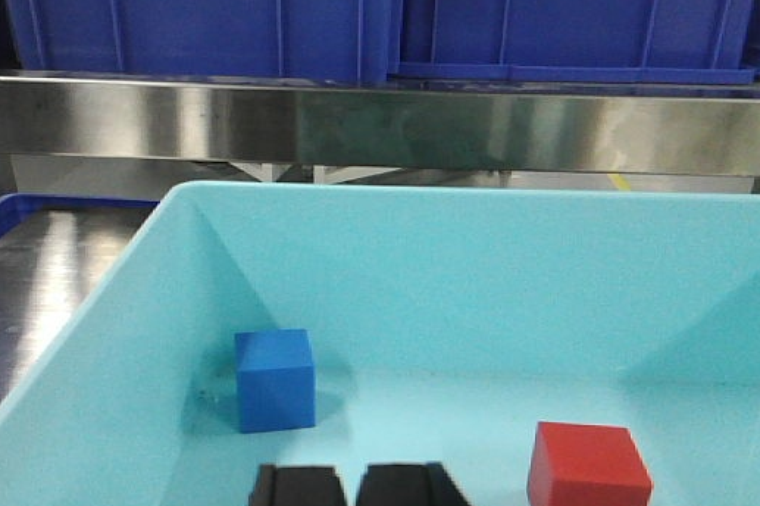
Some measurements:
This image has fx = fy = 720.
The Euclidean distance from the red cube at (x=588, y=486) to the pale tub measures 16.8 cm.
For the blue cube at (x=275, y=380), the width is 3.5 cm.
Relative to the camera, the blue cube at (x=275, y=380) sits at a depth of 32.4 cm.
